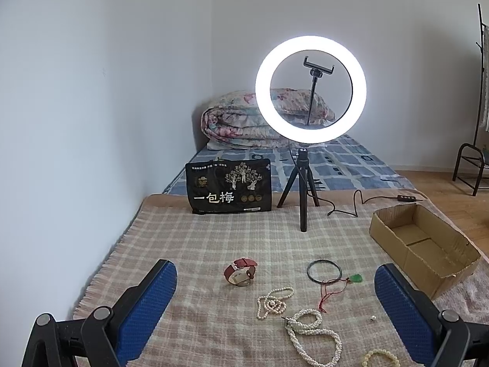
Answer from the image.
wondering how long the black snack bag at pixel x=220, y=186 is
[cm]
23.4 centimeters
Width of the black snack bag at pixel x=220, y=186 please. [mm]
143 millimeters
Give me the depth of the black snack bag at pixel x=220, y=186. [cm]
64.1 centimeters
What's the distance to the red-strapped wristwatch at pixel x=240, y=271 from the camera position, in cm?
42.5 centimeters
